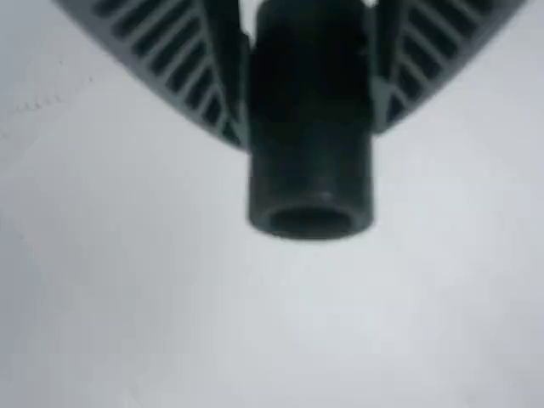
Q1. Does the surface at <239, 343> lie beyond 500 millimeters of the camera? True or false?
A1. False

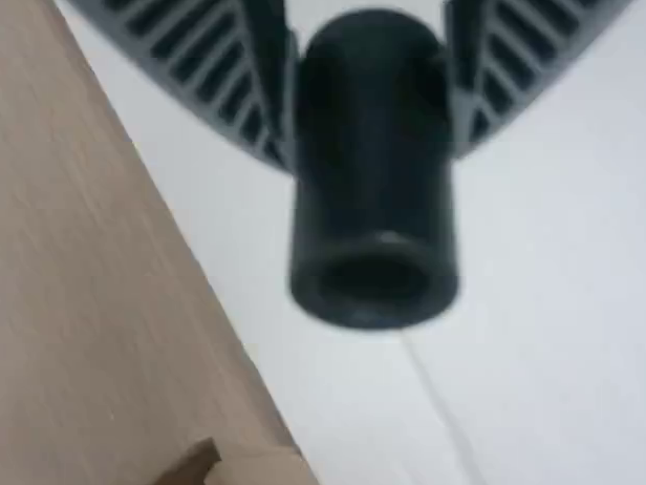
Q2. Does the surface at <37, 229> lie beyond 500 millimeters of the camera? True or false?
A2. False

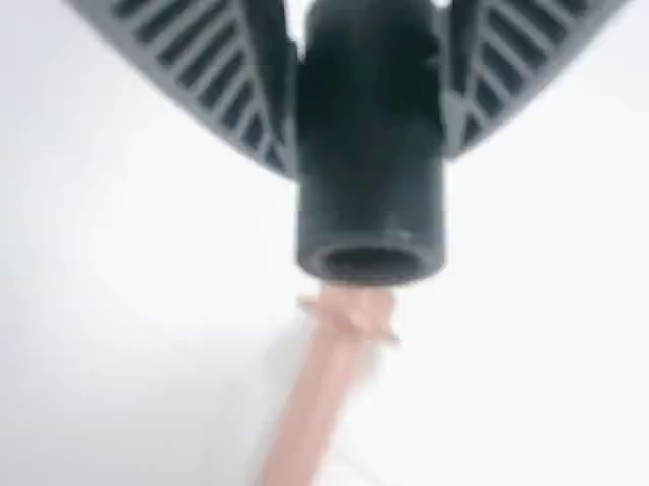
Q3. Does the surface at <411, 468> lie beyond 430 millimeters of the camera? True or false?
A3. False

